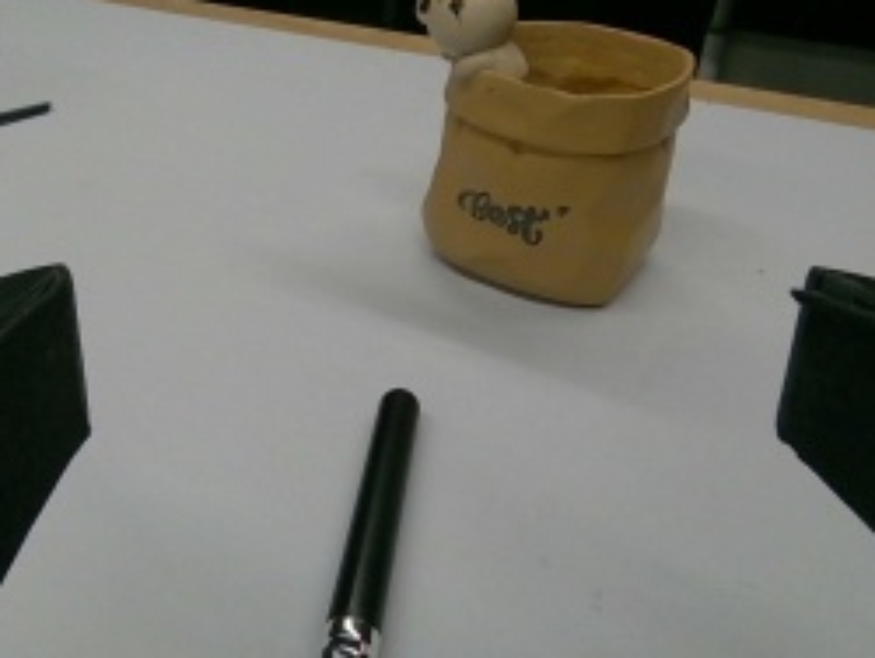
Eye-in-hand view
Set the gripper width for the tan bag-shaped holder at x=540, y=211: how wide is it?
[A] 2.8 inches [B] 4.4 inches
A
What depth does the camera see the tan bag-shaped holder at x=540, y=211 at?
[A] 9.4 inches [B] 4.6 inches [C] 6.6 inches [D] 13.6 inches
A
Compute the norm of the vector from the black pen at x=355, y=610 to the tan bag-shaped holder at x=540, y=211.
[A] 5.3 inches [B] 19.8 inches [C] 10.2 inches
A
